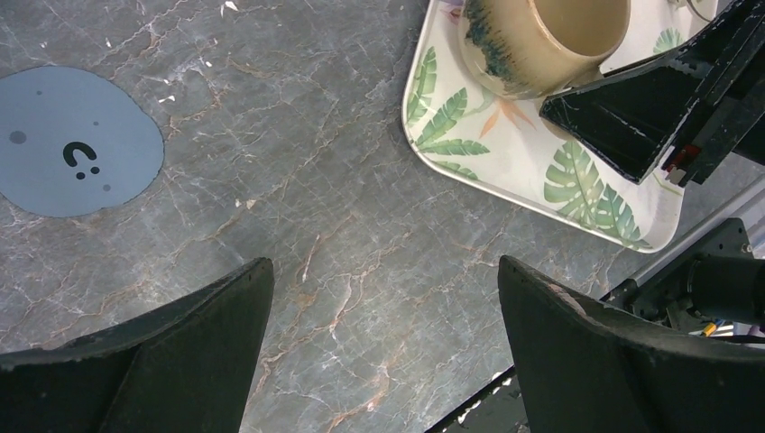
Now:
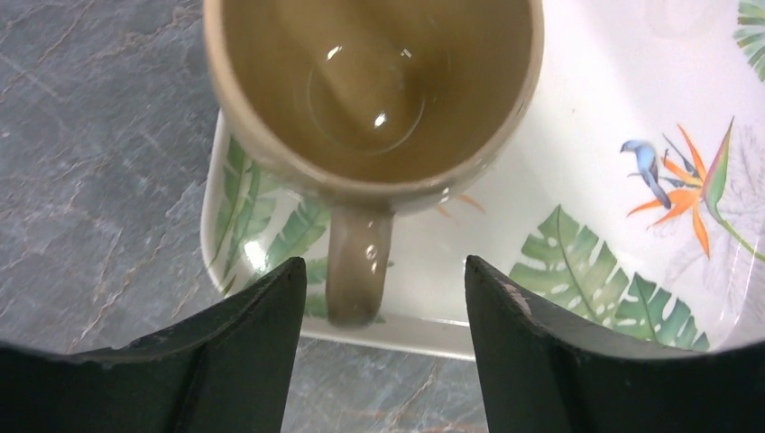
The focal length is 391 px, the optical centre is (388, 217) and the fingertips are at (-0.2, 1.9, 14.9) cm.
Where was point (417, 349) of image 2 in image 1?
[507, 198]
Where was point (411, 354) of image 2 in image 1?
[494, 210]
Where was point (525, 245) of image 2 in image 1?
[555, 155]
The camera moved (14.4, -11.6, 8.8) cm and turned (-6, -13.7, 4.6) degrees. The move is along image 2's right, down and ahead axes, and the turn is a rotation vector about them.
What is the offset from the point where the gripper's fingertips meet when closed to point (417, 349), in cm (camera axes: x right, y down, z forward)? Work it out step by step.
Same point in image 1: (507, 198)
Lens distortion: small
Without the rotation = (507, 198) rotated by (6, 13.7, -4.6) degrees = (618, 137)
Parallax in y = 137 - 349 = -212 px
Pixels from centre = 137 - 217 = -80 px
Depth = (focal length * move down - pixels from centre * move ahead) / parallax = (391 * (-11.6) - (-80) * 8.8) / (-212) = (-4535.6 - (-704)) / (-212) = -3831.6 / (-212) = 18.1 cm
Right of the camera = (x - centre x) * depth / focal length = (417 - 388) * 18.1 / 391 = 1.3 cm
Down from the camera = (y - centre y) * depth / focal length = (349 - 217) * 18.1 / 391 = 6.1 cm
From the fingertips = (right, down, depth) - fingertips = (1.3, 6.1, 18.1) - (-0.2, 1.9, 14.9) = (1.5, 4.2, 3.2) cm
Between the fingers? no
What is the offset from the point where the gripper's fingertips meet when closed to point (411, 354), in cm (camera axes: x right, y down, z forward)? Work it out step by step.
Same point in image 1: (494, 210)
Lens distortion: small
Without the rotation = (494, 210) rotated by (6, 13.7, -4.6) degrees = (602, 152)
Parallax in y = 152 - 354 = -202 px
Pixels from centre = 152 - 217 = -65 px
Depth = (focal length * move down - pixels from centre * move ahead) / parallax = (391 * (-11.6) - (-65) * 8.8) / (-202) = (-4535.6 - (-572)) / (-202) = -3963.6 / (-202) = 19.6 cm
Right of the camera = (x - centre x) * depth / focal length = (411 - 388) * 19.6 / 391 = 1.2 cm
Down from the camera = (y - centre y) * depth / focal length = (354 - 217) * 19.6 / 391 = 6.9 cm
From the fingertips = (right, down, depth) - fingertips = (1.2, 6.9, 19.6) - (-0.2, 1.9, 14.9) = (1.4, 5.0, 4.7) cm
Between the fingers? no
